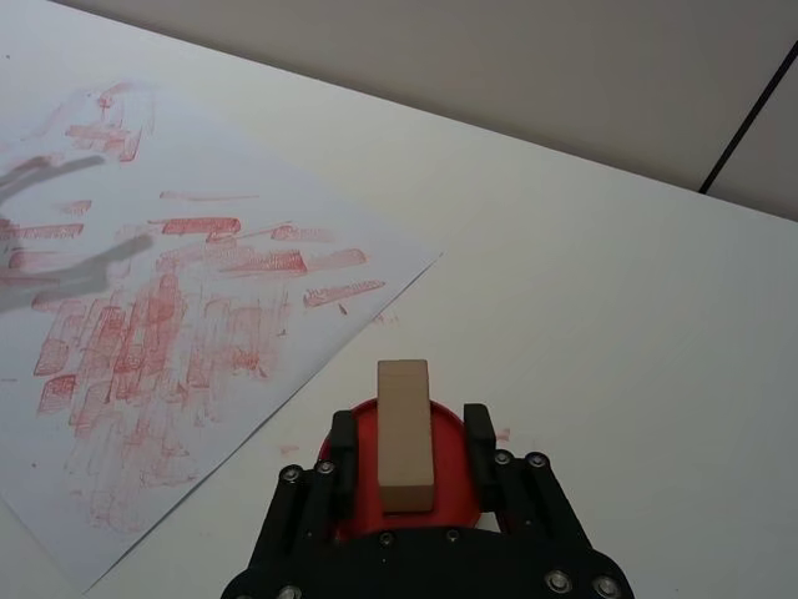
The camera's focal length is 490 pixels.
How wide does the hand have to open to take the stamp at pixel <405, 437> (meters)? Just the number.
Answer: 0.017
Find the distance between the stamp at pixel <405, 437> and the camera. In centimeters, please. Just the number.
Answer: 15.3
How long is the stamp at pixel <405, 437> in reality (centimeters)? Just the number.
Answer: 4.8
